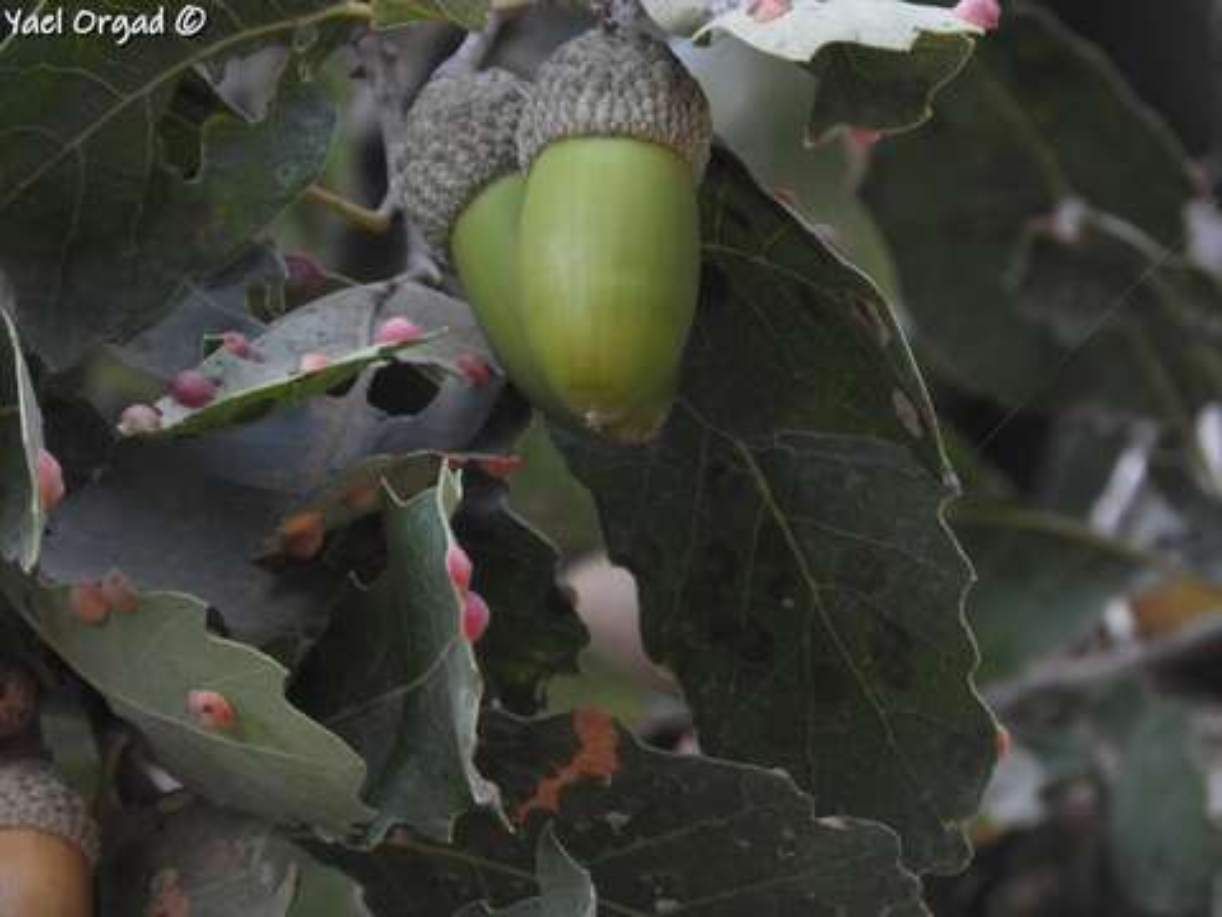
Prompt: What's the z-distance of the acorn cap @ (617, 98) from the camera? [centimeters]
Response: 28.4 centimeters.

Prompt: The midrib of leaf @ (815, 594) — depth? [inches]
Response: 12.0 inches.

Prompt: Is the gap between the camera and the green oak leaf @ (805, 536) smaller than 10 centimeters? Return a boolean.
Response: False

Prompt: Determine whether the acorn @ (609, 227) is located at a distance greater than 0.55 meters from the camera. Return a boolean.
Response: False

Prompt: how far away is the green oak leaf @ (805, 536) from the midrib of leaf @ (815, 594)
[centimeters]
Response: 0.5 centimeters.

